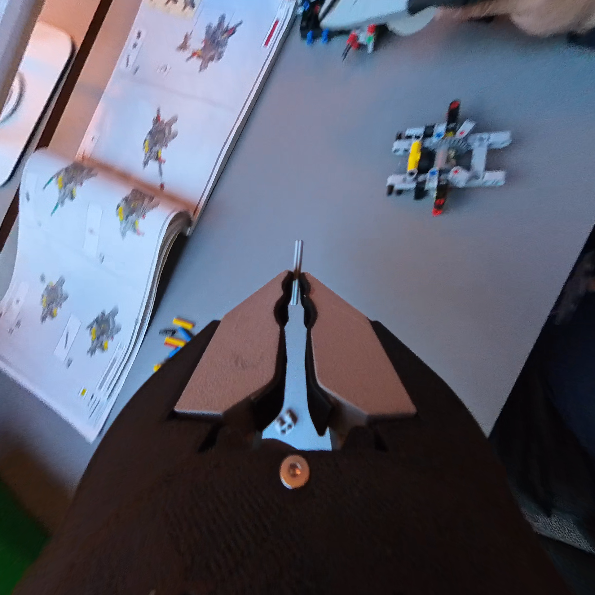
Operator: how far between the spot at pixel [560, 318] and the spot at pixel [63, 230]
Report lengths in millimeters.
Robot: 548 mm.
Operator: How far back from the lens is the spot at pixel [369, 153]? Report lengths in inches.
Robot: 9.5 in.
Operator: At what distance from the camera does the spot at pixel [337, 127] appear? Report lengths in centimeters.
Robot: 24.8 cm.
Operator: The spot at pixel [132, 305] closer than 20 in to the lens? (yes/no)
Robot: Yes.
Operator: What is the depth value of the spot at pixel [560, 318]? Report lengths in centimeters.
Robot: 26.8 cm.
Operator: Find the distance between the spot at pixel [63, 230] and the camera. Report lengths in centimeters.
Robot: 27.5 cm.
